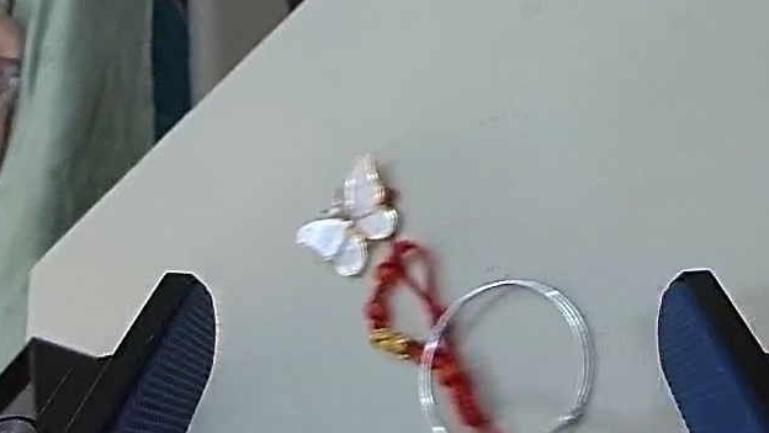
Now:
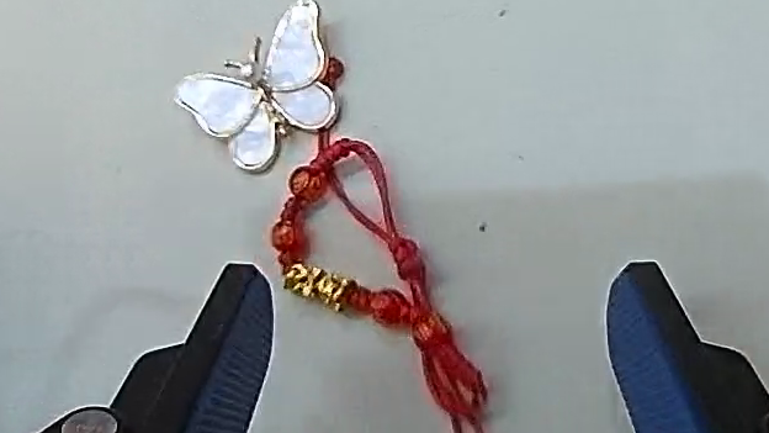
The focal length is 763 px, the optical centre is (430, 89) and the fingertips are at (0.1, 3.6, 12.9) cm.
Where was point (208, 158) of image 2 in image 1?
[324, 274]
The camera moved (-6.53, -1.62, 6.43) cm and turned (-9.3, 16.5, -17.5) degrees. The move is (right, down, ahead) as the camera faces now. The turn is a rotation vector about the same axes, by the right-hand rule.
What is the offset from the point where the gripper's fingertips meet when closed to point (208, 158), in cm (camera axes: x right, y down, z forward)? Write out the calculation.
In image 1: (324, 274)
Lens distortion: small
Corrected for the turn = (324, 274) rotated by (9.3, -16.5, 17.5) degrees = (55, 81)
Disparity in x = 55 - 208 = -153 px
Pixels from centre = 55 - 430 = -375 px
Depth = (focal length × move right - pixels from centre × move ahead) / disparity = (763 × (-6.53) - (-375) × 6.43) / (-153) = (-4982.39 - (-2411.25)) / (-153) = -2571.14 / (-153) = 16.8 cm
Right of the camera ≈ -5.1 cm
Down from the camera ≈ 1.6 cm
From the fingertips = (right, down, depth) - fingertips = (-5.1, 1.6, 16.8) - (0.1, 3.6, 12.9) = (-5.2, -2.0, 3.9) cm
If I closed now, would that point be between the fingertips? no
